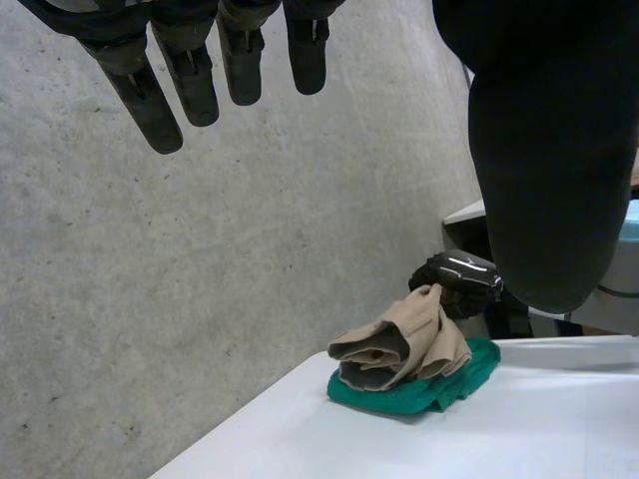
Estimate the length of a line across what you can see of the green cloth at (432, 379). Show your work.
Real span ~ 24.9 cm
Opposite edges: (337, 403), (497, 364)
Span in the image = sqrt((497 - 337)**2 + (403 - 364)**2) = 165 px
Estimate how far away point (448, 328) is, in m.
0.527
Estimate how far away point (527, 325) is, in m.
1.672
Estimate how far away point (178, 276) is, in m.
0.679
